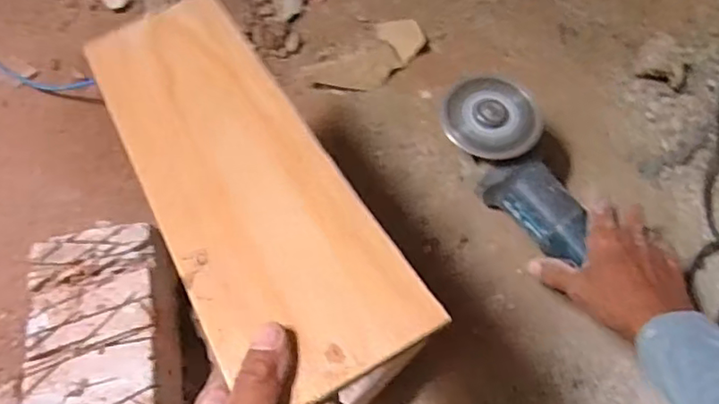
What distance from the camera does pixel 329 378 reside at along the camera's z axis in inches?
12.72

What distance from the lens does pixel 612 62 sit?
29.97 inches

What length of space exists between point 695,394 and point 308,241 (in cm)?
27.4

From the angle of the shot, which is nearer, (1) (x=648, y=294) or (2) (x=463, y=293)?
(1) (x=648, y=294)

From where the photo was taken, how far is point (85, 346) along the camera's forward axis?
0.54m

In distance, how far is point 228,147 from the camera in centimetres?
42.9

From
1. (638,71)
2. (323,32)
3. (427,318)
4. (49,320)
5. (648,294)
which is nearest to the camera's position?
(427,318)

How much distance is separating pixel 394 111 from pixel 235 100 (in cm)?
31.4

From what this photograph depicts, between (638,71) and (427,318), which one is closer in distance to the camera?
(427,318)

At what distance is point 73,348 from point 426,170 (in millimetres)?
408

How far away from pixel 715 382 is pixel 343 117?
1.596ft

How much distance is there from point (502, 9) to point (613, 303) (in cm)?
48.4

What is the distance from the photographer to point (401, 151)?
705 millimetres

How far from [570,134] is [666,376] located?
1.150 feet

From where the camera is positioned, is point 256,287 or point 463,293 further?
point 463,293

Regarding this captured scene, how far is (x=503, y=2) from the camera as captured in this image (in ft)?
2.74

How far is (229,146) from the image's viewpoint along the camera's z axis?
1.409ft

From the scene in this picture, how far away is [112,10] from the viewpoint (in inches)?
31.55

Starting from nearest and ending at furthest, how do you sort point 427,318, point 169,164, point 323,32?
point 427,318
point 169,164
point 323,32

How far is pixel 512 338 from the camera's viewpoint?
1.974ft

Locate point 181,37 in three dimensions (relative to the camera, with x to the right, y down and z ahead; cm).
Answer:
(-15.6, -14.3, 51.6)

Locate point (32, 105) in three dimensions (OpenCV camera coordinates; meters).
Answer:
(-0.411, -0.122, 0.742)

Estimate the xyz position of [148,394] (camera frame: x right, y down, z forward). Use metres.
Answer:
(-0.187, 0.171, 0.523)
